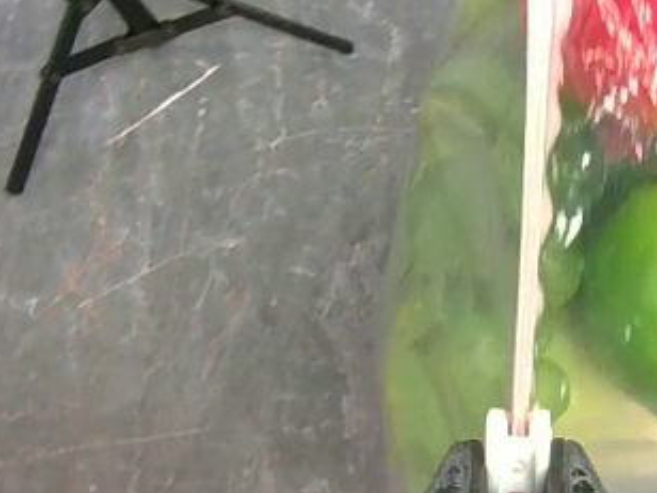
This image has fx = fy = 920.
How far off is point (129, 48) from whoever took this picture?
It's roughly 20.6 inches from the lens.
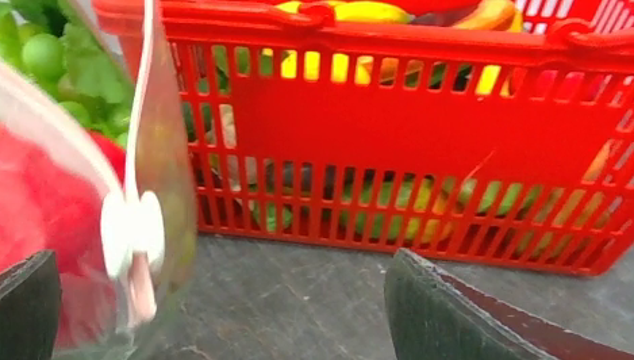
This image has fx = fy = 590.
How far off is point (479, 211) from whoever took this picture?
It's roughly 19.2 inches from the lens.
